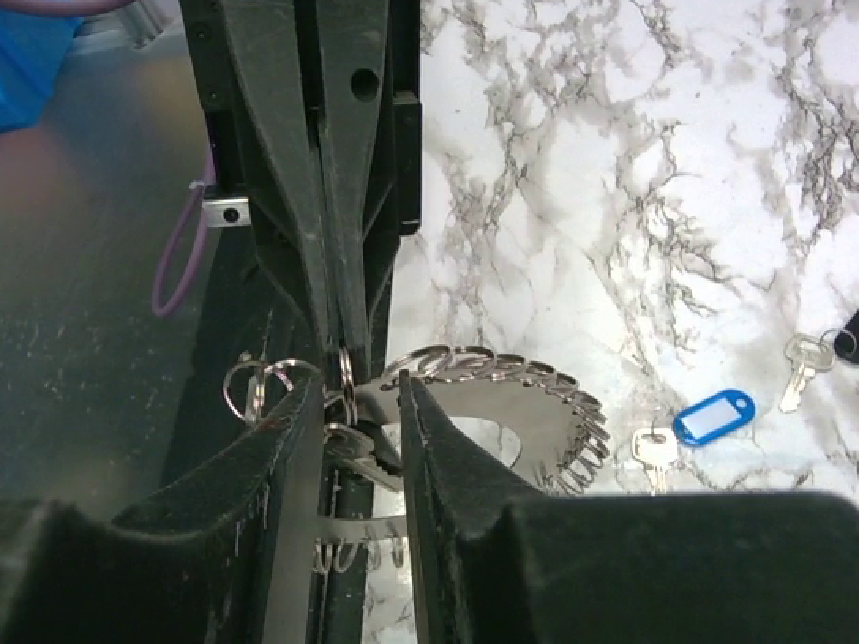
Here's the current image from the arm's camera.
Prompt: I'm curious how wide the blue tag @ <727, 411> is. A rough figure will do.
Response: 22 millimetres

Prompt: What distance is the blue tag @ <727, 411> from the camera at? A rough figure will do.
Response: 359 millimetres

Prompt: Work out how long the blue tag @ <727, 411> is. A rough figure will do.
Response: 48 millimetres

